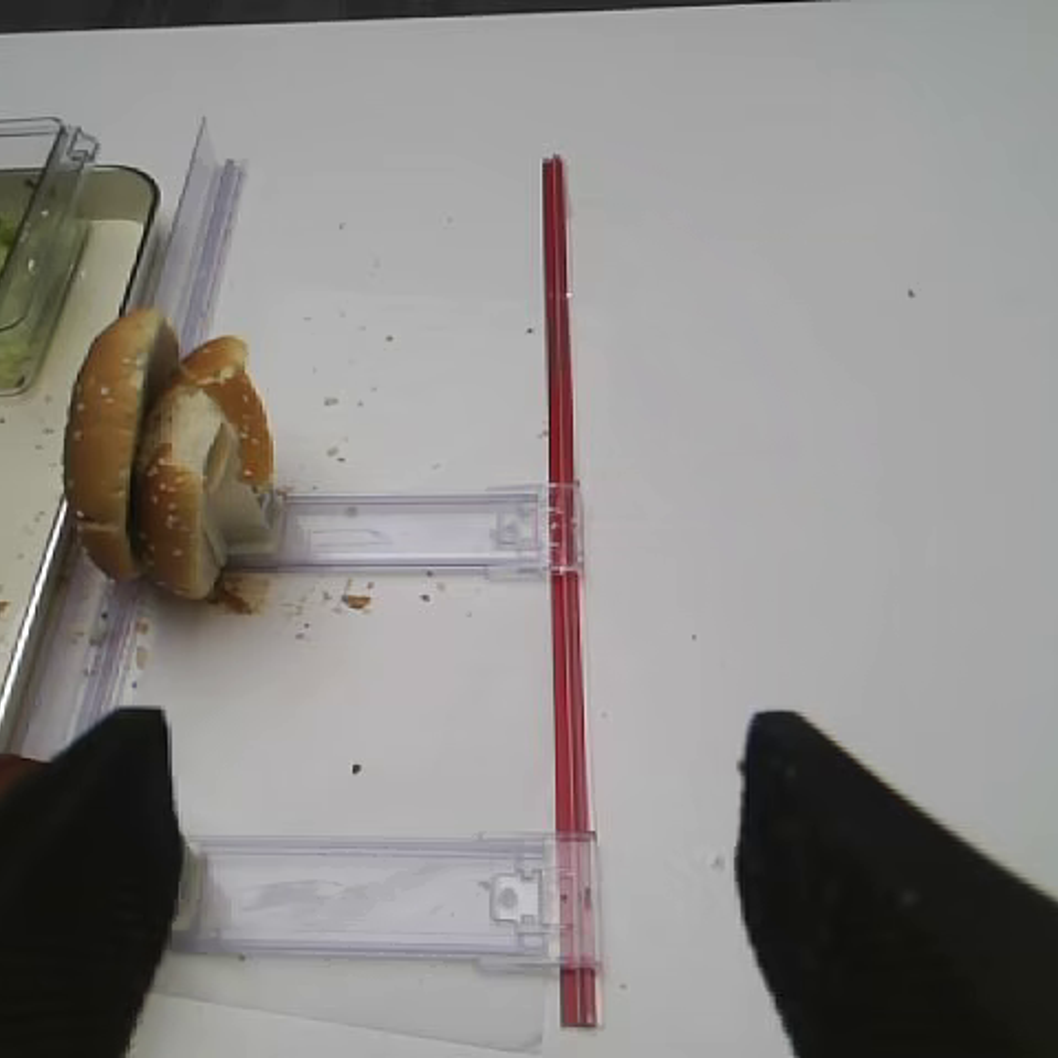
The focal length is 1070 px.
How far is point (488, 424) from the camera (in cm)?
44.2
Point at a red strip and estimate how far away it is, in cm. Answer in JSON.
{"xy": [569, 695], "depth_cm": 36.7}
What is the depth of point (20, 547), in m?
0.416
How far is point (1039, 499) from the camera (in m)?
0.405
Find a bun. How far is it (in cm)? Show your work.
Location: (133, 358)
Opposite edges: (93, 561), (136, 311)
Apparent size = sqrt((136 - 93)**2 + (561 - 311)**2) = 254 px
True size ~ 8.2 cm
Depth = focal length * true size / apparent size = 1070 * 8.2 / 254 = 34.5 cm
